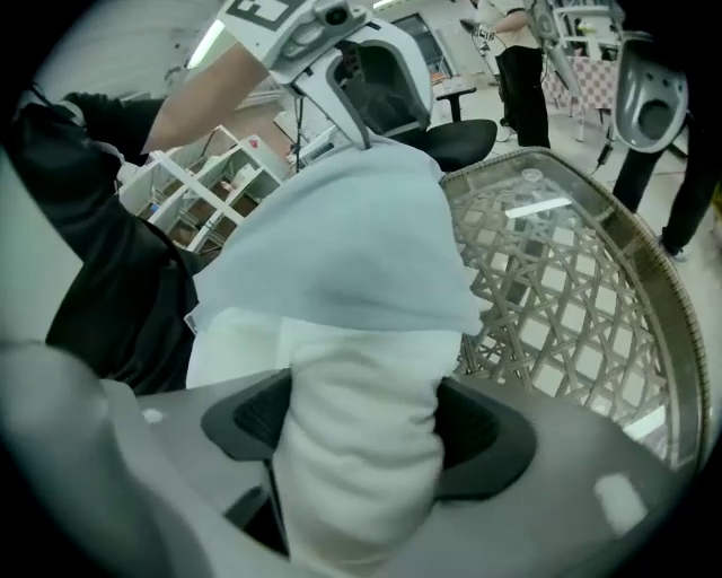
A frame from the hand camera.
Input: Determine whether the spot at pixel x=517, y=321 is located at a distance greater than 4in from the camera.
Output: Yes
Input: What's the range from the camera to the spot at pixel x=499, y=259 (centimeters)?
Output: 15.9cm
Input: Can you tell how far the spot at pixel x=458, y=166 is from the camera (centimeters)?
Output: 57.4cm
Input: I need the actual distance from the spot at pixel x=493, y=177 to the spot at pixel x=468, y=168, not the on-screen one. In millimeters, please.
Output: 45mm
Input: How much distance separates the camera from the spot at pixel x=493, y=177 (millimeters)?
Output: 196mm
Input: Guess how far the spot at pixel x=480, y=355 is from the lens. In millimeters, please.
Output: 133mm
